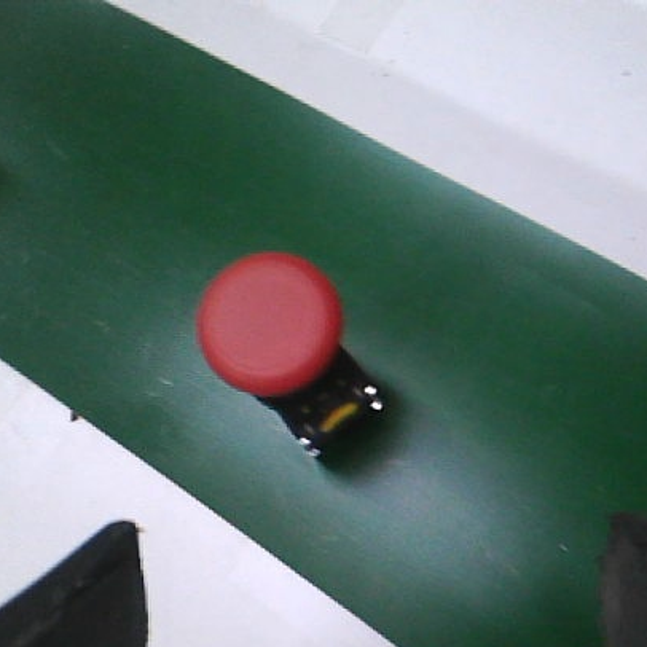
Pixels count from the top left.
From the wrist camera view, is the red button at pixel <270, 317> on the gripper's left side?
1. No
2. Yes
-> 2.
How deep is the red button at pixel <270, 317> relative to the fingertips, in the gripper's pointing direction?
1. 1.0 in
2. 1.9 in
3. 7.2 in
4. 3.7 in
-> 4.
